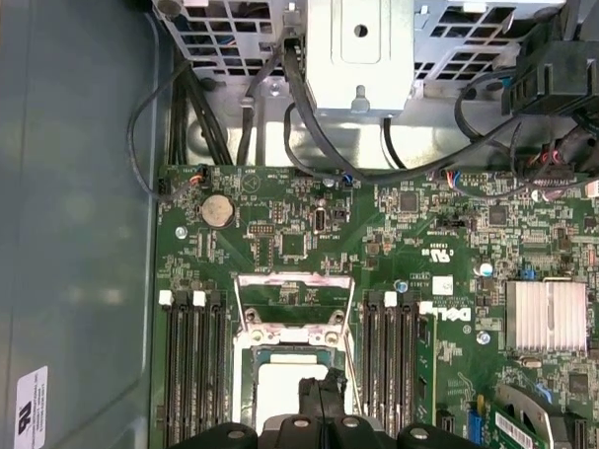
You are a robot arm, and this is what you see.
**how far away is the cpu located at <274, 391> from the camera in this shot
Tell me briefly.**
Roughly 9.4 inches from the viewpoint.

**I'd like the distance from the camera to the finned heatsink located at <546, 313>. Tell me briefly.**
The finned heatsink located at <546, 313> sits about 9.5 inches away.

**How far into the scene is the round coin battery located at <217, 209>, counting from the camera? Tell me briefly.**
The camera is 9.8 inches from the round coin battery located at <217, 209>.

